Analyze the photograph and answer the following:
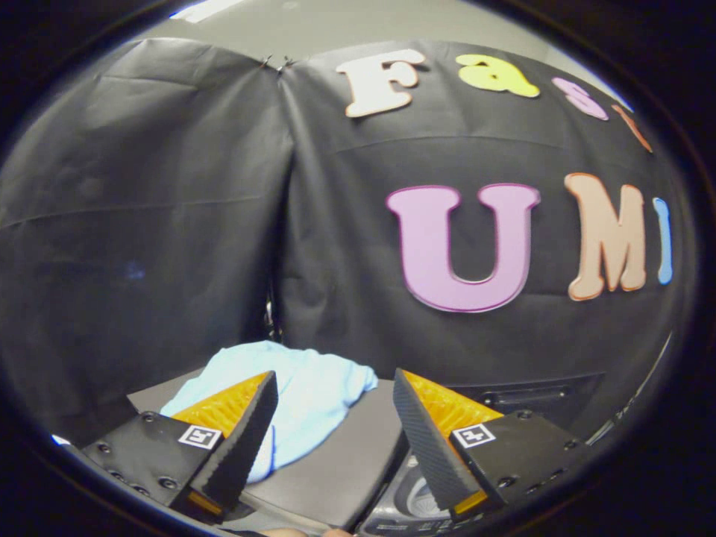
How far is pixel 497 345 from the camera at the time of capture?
1.557 feet

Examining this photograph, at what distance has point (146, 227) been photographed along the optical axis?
330mm

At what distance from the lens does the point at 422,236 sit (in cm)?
51.2

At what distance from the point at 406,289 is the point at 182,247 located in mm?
495

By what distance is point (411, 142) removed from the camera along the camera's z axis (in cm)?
49.2

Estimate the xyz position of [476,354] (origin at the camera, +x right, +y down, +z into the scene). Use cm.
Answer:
(28.5, 22.9, 49.7)

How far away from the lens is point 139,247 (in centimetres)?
32.2

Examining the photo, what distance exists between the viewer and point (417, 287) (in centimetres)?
53.2

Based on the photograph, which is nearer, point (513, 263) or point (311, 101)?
point (513, 263)

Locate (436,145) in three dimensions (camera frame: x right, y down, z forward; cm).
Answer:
(18.2, -32.1, 47.2)

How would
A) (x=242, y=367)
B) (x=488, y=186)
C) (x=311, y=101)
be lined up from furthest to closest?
(x=311, y=101) → (x=488, y=186) → (x=242, y=367)

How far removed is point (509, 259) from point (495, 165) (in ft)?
0.775

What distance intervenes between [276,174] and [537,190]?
62.4 centimetres

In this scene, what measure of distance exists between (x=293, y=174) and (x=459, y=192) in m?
0.427

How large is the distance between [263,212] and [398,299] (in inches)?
15.78

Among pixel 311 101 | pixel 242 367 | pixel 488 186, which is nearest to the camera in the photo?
pixel 242 367

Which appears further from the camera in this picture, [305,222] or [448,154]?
[305,222]

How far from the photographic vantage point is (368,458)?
0.193m

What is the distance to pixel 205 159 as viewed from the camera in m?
0.415

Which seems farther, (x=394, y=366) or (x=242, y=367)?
(x=394, y=366)

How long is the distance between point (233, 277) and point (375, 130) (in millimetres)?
530

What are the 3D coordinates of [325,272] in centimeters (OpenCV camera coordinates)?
(-8.2, 1.2, 61.9)

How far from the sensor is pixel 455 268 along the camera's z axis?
49.5cm
